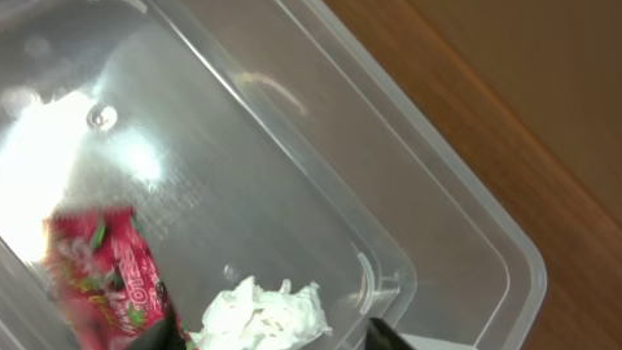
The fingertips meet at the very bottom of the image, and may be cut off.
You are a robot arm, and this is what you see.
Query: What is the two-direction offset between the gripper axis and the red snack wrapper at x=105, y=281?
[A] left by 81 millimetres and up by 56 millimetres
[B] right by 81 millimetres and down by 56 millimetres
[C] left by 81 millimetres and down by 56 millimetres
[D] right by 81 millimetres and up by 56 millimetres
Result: C
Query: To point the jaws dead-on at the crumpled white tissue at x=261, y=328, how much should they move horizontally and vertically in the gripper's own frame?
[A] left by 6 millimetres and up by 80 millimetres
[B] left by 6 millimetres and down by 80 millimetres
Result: B
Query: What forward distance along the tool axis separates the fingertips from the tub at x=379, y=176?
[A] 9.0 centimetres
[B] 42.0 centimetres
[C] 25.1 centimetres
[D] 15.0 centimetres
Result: D
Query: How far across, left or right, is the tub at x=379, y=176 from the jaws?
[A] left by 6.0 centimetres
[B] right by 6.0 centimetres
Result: B
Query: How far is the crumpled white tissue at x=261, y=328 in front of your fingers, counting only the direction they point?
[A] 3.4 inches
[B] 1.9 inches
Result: A
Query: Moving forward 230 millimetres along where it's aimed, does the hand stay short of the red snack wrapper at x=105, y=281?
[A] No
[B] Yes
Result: A
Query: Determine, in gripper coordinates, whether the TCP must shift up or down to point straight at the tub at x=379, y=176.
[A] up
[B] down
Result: B
